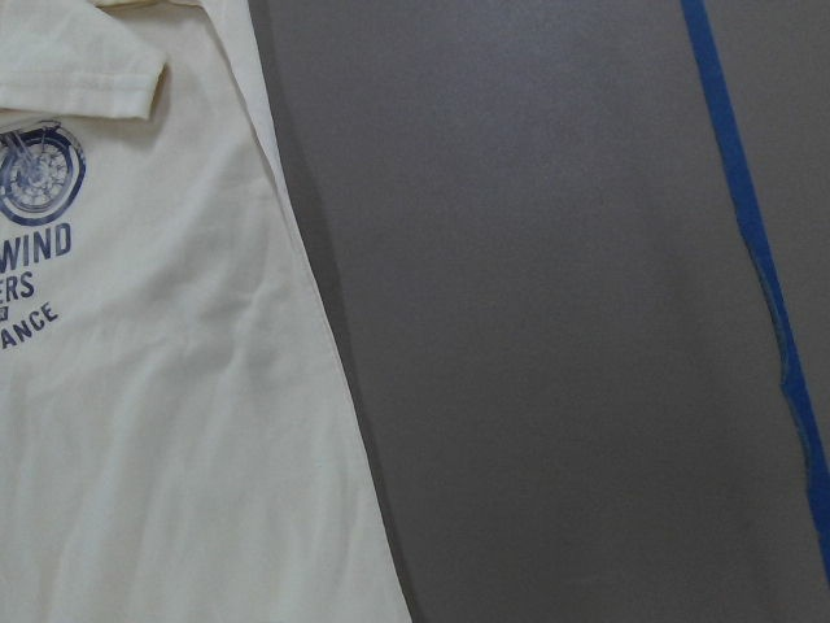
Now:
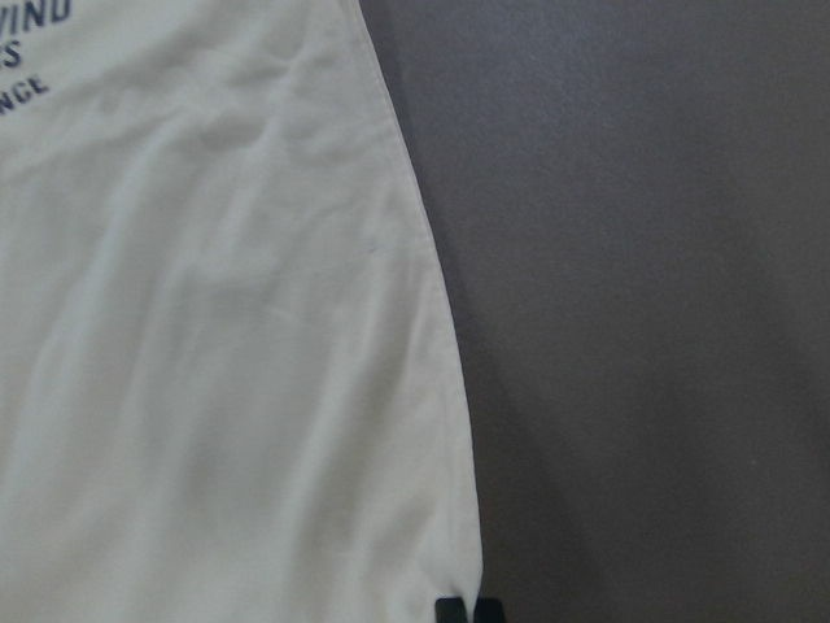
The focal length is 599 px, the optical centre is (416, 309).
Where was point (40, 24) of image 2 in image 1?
[48, 256]
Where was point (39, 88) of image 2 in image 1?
[50, 317]
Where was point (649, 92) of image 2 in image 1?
[541, 326]
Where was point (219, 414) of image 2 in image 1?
[205, 602]
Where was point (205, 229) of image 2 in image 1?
[189, 446]
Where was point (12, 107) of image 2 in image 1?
[30, 334]
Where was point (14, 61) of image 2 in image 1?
[29, 292]
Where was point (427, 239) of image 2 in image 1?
[362, 457]
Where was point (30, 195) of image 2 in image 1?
[50, 413]
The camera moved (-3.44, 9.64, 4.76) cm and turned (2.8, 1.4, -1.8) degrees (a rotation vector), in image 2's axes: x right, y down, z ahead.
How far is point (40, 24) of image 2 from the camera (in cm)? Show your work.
Same point in image 1: (48, 256)
Lens distortion: small
Corrected for the turn = (48, 256) rotated by (-2.8, -1.4, 1.8) degrees = (30, 273)
Parallax in y = 273 - 24 = 249 px
Pixels from centre = 273 - 309 = -36 px
Depth = (focal length * move down - pixels from centre * move ahead) / parallax = (599 * 9.64 - (-36) * 4.76) / 249 = (5774.36 - (-171.36)) / 249 = 5945.72 / 249 = 23.9 cm
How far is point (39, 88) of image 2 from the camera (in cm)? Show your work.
Same point in image 1: (50, 317)
Lens distortion: small
Corrected for the turn = (50, 317) rotated by (-2.8, -1.4, 1.8) degrees = (29, 335)
Parallax in y = 335 - 88 = 247 px
Pixels from centre = 335 - 309 = 26 px
Depth = (focal length * move down - pixels from centre * move ahead) / parallax = (599 * 9.64 - 26 * 4.76) / 247 = (5774.36 - 123.76) / 247 = 5650.6 / 247 = 22.9 cm
